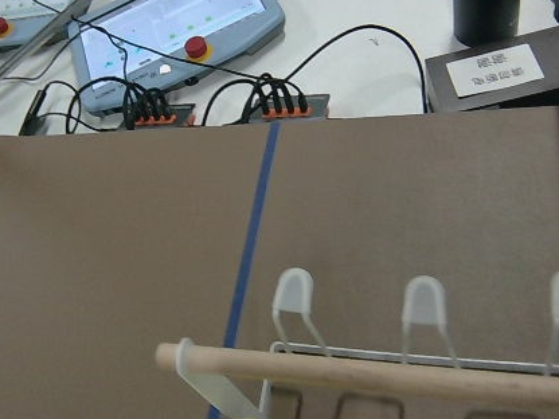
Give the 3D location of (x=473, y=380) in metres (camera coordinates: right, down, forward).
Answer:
(0.083, 0.073, 0.277)

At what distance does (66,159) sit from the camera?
0.665 m

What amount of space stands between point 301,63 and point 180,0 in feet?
0.824

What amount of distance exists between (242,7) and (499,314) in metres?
0.554

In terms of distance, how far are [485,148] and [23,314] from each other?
44.3 centimetres

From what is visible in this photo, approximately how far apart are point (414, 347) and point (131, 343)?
0.233 metres

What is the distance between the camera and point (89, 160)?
655 millimetres

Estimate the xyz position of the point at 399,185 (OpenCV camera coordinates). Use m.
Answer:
(0.103, -0.020, 0.547)

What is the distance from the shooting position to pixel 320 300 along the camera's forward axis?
0.507 m

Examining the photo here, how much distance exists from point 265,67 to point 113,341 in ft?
1.403

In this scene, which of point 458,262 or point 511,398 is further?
point 458,262

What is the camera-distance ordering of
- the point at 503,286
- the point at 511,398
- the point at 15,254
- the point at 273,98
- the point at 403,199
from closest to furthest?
the point at 511,398 → the point at 503,286 → the point at 403,199 → the point at 15,254 → the point at 273,98

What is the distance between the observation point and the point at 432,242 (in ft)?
1.678

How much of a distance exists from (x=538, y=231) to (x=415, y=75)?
0.997 feet

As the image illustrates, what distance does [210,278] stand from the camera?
54.2 cm

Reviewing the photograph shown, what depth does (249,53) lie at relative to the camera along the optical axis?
0.819 m

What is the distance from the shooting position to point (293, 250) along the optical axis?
0.538 metres

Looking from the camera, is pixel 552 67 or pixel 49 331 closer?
pixel 49 331

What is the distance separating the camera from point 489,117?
0.562 meters

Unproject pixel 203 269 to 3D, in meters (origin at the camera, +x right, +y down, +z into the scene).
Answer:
(-0.067, 0.053, 0.549)

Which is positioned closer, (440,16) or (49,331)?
(49,331)

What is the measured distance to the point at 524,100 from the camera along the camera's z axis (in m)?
0.613

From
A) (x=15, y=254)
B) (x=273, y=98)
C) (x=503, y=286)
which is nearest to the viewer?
(x=503, y=286)
